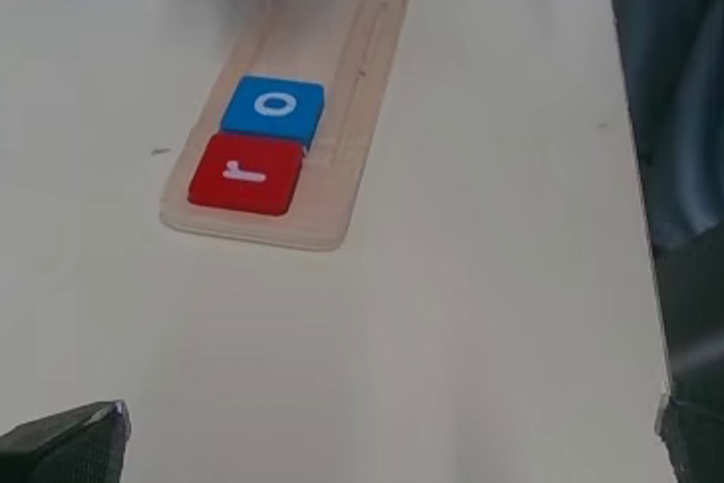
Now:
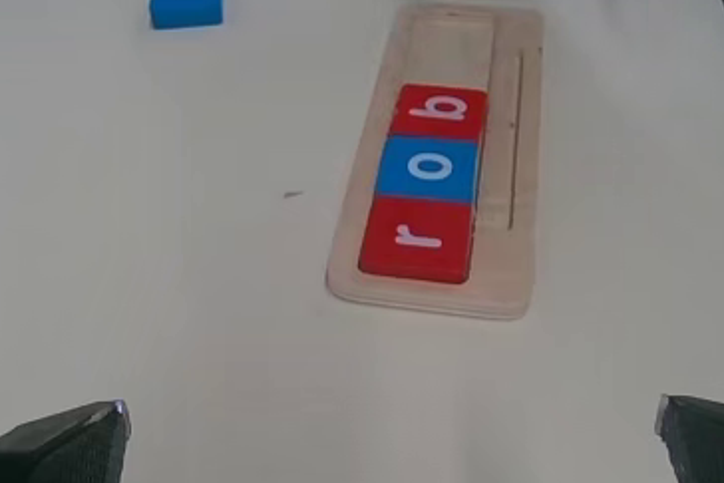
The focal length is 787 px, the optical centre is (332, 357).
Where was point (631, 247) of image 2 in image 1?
[480, 206]
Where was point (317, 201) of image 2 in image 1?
[179, 154]
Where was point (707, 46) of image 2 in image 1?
[595, 13]
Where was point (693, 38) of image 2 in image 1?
[582, 4]
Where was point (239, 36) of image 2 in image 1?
out of view
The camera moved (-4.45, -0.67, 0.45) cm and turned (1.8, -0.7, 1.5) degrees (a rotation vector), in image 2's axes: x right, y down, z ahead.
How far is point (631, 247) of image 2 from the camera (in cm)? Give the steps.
Same point in image 1: (480, 206)
Lens distortion: small
Corrected for the turn = (480, 206) rotated by (-1.8, 0.7, -1.5) degrees = (485, 227)
Shift in x = 485 - 631 = -146 px
Pixels from centre = 485 - 332 = 153 px
Depth = (focal length * move right - pixels from centre * move ahead) / shift = (787 * (-4.45) - 153 * 0.45) / (-146) = (-3502.15 - 68.85) / (-146) = -3571 / (-146) = 24.5 cm
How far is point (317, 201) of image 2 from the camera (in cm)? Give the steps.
Same point in image 1: (179, 154)
Lens distortion: small
Corrected for the turn = (179, 154) rotated by (-1.8, 0.7, -1.5) degrees = (185, 184)
Shift in x = 185 - 317 = -132 px
Pixels from centre = 185 - 332 = -147 px
Depth = (focal length * move right - pixels from centre * move ahead) / shift = (787 * (-4.45) - (-147) * 0.45) / (-132) = (-3502.15 - (-66.15)) / (-132) = -3436 / (-132) = 26.0 cm
